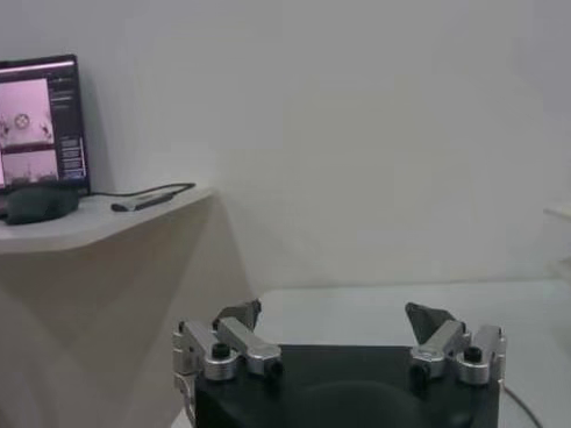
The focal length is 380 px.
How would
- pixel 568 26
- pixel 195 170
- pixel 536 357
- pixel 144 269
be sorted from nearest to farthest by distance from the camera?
pixel 536 357, pixel 568 26, pixel 195 170, pixel 144 269

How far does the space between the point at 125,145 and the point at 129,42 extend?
0.185 metres

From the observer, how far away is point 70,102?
2.396 ft

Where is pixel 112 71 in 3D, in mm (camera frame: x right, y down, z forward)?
(-316, -261, 732)

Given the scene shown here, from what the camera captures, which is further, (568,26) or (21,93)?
(21,93)

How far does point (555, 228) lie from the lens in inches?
23.33

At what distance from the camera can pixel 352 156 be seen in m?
0.652

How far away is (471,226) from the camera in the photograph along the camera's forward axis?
2.047 feet

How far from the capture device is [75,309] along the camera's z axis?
2.801 ft

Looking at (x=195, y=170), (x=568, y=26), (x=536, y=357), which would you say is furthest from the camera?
(x=195, y=170)

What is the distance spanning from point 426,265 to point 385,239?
0.086m

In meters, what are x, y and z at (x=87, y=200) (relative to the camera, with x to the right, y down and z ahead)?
(-0.328, -0.022, 0.670)

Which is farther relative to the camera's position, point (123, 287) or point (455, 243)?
point (123, 287)

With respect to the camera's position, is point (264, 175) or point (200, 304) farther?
point (200, 304)

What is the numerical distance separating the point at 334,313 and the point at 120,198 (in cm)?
38.6

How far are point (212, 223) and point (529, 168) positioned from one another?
1.852 feet

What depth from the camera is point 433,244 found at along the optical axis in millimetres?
645

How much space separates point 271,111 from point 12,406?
92.0 centimetres

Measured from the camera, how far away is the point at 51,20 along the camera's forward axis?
2.436 feet

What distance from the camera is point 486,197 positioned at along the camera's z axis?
0.610 metres

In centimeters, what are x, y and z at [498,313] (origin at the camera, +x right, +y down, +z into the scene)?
(30.8, 14.4, 52.5)

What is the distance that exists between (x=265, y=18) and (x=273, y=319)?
1.627 ft

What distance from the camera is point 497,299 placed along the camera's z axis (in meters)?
0.561
